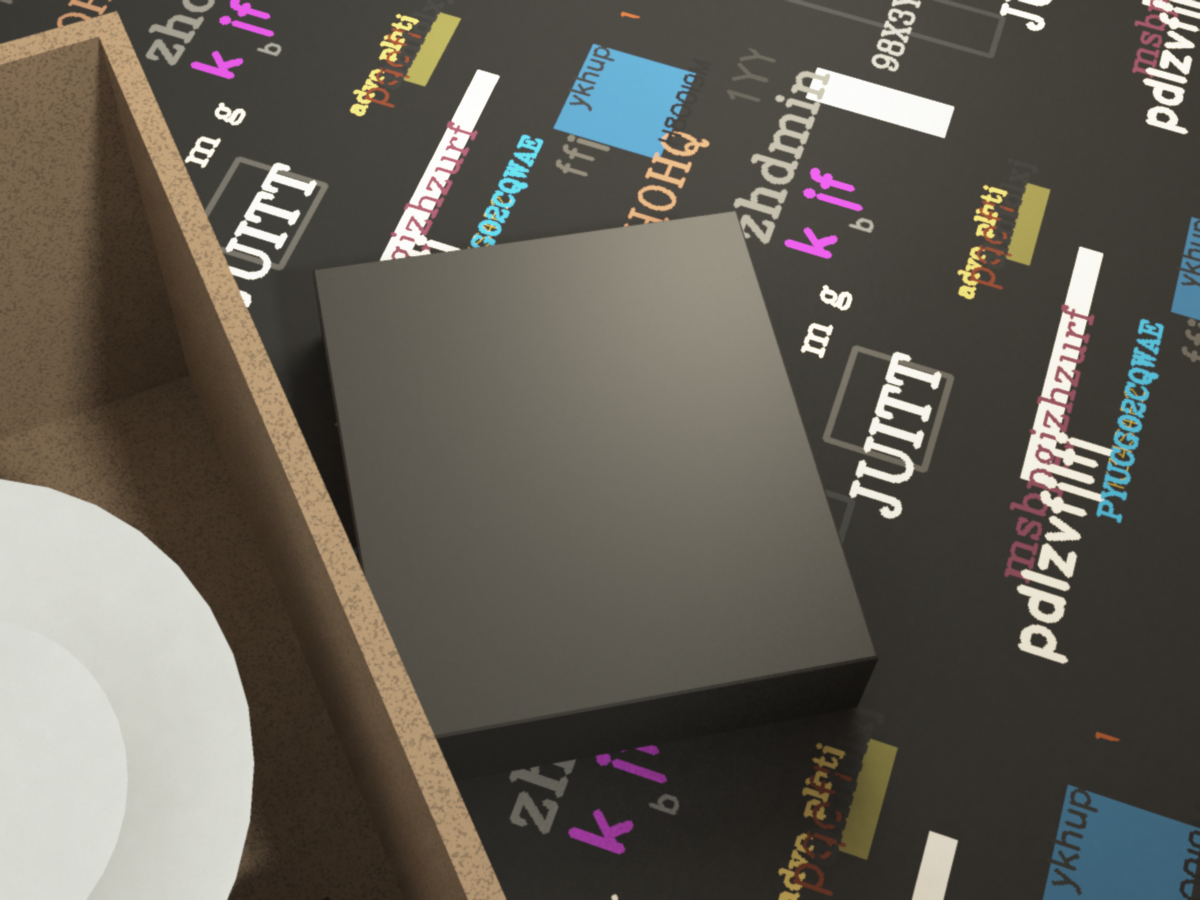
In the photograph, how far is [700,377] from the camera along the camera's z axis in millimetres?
597

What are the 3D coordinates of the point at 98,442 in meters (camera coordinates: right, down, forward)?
(-0.171, -0.003, 0.615)

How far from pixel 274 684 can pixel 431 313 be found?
13.3 centimetres

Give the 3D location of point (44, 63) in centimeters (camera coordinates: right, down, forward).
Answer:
(-15.0, -10.4, 48.7)

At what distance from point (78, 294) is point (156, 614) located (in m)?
0.146

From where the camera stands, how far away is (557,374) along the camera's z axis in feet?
1.950

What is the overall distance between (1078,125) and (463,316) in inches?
10.73

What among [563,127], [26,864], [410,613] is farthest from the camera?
[563,127]

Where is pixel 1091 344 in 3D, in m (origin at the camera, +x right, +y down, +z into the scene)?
(0.180, -0.039, 0.660)

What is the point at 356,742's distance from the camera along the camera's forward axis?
0.502 meters

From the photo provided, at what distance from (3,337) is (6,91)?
106mm

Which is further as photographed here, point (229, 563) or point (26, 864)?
point (229, 563)

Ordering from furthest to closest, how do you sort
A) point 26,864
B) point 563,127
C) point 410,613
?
1. point 563,127
2. point 410,613
3. point 26,864

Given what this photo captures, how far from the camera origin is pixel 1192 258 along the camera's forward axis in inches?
26.88

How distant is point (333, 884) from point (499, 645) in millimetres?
87

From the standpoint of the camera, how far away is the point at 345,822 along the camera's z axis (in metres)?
0.551

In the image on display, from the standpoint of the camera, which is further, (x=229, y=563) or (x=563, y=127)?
(x=563, y=127)

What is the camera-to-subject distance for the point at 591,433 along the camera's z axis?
0.583 meters

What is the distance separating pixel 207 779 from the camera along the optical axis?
0.454m

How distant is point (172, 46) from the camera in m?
0.713

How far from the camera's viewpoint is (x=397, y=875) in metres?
0.531

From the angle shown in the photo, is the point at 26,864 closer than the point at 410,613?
Yes

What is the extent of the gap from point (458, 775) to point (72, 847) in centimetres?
13.3
